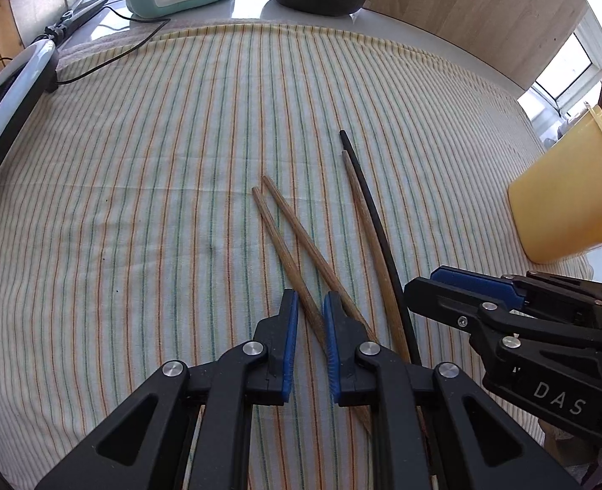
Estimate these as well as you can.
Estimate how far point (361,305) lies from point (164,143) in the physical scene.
15.3 centimetres
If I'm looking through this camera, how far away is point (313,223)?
14.3 centimetres
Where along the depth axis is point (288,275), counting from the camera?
13.0 centimetres
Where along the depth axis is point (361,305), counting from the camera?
13.4 centimetres
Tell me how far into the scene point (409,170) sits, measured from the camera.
17.4 centimetres
